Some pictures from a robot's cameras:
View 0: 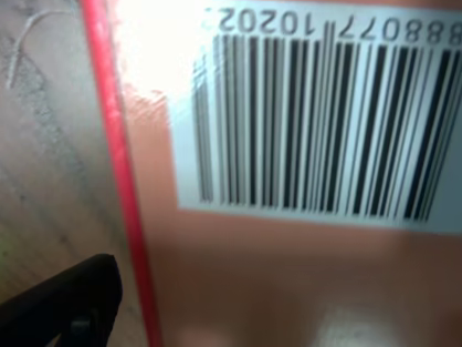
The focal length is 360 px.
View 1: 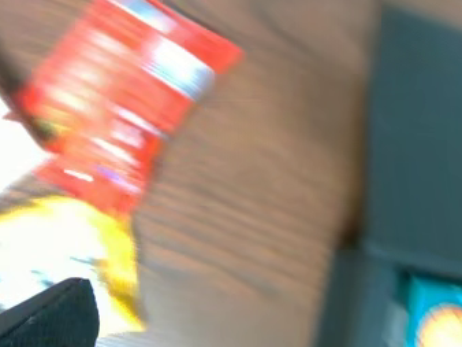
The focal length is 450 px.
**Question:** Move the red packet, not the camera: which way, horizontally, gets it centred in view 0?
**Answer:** left

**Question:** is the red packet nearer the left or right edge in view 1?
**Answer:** left

